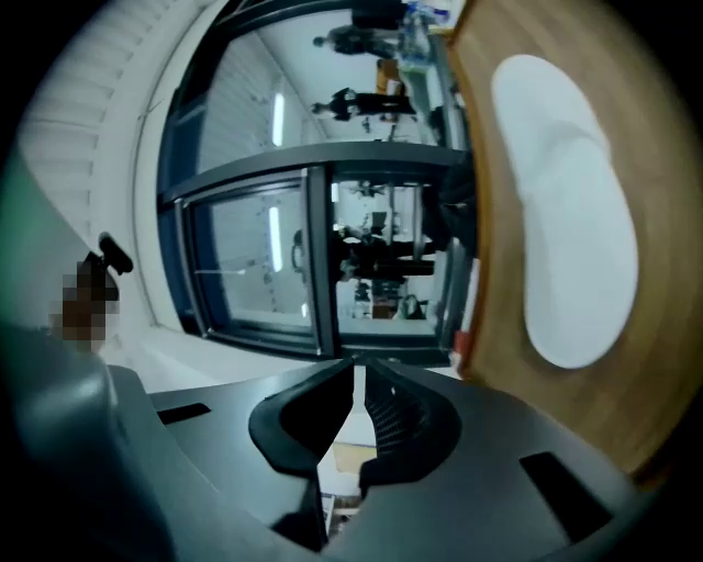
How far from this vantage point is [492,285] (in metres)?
0.182

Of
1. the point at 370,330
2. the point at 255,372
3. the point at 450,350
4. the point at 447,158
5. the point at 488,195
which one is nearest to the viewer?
the point at 488,195

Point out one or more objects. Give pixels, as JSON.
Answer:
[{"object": "slipper", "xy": [571, 221]}]

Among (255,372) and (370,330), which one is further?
(370,330)

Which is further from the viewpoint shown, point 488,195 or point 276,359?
point 276,359

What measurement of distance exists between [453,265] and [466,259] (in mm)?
98

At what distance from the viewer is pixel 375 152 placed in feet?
1.637

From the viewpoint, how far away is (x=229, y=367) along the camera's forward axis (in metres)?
0.648

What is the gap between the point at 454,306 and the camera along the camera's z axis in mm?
719

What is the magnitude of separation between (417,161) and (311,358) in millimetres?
966

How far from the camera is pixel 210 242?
78.6 cm

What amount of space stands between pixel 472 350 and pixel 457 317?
23.55 inches

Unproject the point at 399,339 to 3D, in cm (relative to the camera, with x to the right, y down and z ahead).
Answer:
(23.8, 33.7, 89.0)

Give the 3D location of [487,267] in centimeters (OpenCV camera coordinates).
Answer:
(17.2, -1.7, 18.7)

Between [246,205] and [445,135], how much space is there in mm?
1077

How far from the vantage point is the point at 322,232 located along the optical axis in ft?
2.041

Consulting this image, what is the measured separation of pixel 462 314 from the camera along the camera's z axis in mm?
711

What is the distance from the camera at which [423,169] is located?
556 mm
